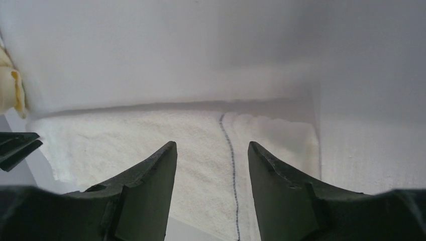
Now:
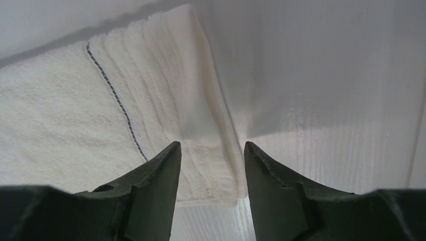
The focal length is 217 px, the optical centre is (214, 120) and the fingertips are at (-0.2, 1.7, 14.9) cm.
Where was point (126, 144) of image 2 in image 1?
[225, 188]
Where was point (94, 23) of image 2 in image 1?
[228, 99]
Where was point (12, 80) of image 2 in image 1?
[161, 120]
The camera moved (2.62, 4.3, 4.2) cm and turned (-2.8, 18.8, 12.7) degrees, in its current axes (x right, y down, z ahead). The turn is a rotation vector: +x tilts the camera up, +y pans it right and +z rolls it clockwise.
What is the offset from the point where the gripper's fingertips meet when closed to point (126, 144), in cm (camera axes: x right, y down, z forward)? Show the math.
Match in image 1: (225, 188)
Lens distortion: small
Corrected for the turn = (225, 188) rotated by (2.8, -18.8, -12.7) degrees = (167, 182)
Shift in x = 167 - 126 = 41 px
Pixels from centre = 167 - 214 = -47 px
Depth = (focal length * move right - pixels from centre * move ahead) / shift = (217 * 2.62 - (-47) * 4.2) / 41 = (568.54 - (-197.4)) / 41 = 765.94 / 41 = 18.7 cm
Right of the camera = (x - centre x) * depth / focal length = (126 - 214) * 18.7 / 217 = -7.6 cm
Down from the camera = (y - centre y) * depth / focal length = (144 - 120) * 18.7 / 217 = 2.1 cm
From the fingertips = (right, down, depth) - fingertips = (-7.6, 2.1, 18.7) - (-0.2, 1.7, 14.9) = (-7.4, 0.4, 3.8) cm
Would the fingertips close on that exact spot? no
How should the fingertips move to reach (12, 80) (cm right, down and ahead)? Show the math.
Match in image 1: (161, 120)
Lens distortion: small
Corrected for the turn = (161, 120) rotated by (2.8, -18.8, -12.7) degrees = (77, 131)
Shift in x = 77 - 12 = 65 px
Pixels from centre = 77 - 214 = -137 px
Depth = (focal length * move right - pixels from centre * move ahead) / shift = (217 * 2.62 - (-137) * 4.2) / 65 = (568.54 - (-575.4)) / 65 = 1143.94 / 65 = 17.6 cm
Right of the camera: about -16.6 cm
Down from the camera: about -3.3 cm
From the fingertips = (right, down, depth) - fingertips = (-16.6, -3.3, 17.6) - (-0.2, 1.7, 14.9) = (-16.4, -5.0, 2.7) cm
Would the fingertips close on that exact spot? no
